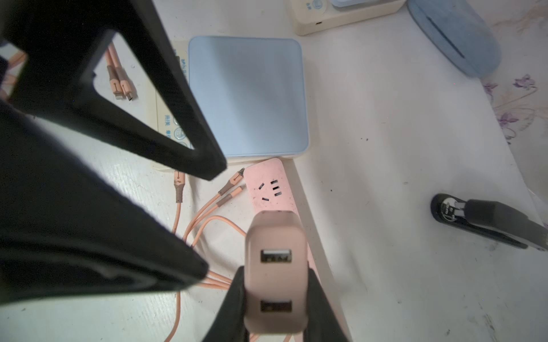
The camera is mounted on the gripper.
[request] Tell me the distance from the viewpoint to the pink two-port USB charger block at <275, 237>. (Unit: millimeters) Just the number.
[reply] 74
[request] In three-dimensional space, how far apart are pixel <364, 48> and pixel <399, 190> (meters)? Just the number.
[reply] 0.190
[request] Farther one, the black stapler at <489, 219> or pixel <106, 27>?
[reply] black stapler at <489, 219>
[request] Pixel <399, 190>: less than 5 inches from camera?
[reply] no
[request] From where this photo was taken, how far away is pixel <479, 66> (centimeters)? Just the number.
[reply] 26.8
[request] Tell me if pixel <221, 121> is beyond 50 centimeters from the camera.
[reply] no
